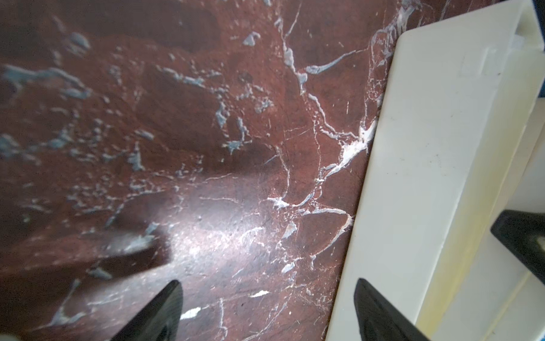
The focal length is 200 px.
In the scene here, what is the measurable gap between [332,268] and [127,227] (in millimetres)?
175

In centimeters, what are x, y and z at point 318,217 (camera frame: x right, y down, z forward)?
(3.7, 3.6, 16.4)

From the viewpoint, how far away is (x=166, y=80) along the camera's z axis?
0.278ft

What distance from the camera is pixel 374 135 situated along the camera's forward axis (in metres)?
0.180

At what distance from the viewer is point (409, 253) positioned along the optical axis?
0.490 ft

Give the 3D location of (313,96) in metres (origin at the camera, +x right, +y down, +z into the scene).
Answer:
(0.026, -0.044, 0.131)

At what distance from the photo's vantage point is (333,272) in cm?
19.8

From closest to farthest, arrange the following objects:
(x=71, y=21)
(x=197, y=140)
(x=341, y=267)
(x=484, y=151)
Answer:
(x=71, y=21), (x=197, y=140), (x=484, y=151), (x=341, y=267)

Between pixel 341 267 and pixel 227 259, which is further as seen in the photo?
pixel 341 267

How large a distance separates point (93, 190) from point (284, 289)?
14.2 cm

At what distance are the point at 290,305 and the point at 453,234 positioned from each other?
0.129 m

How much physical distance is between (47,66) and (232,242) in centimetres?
10.6

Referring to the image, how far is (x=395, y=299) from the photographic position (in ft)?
0.515

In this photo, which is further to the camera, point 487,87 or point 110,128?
point 487,87

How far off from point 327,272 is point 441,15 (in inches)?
9.67

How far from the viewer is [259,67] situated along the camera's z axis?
0.106 metres

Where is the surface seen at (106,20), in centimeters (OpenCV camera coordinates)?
(-5.9, -5.0, 7.1)

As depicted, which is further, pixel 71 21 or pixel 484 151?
pixel 484 151

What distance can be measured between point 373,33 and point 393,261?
160 millimetres

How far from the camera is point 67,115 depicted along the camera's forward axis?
7.0 cm

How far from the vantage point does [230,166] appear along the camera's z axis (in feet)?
0.364

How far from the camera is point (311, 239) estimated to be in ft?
0.546

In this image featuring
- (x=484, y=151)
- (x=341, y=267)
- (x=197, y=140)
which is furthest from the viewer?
(x=341, y=267)
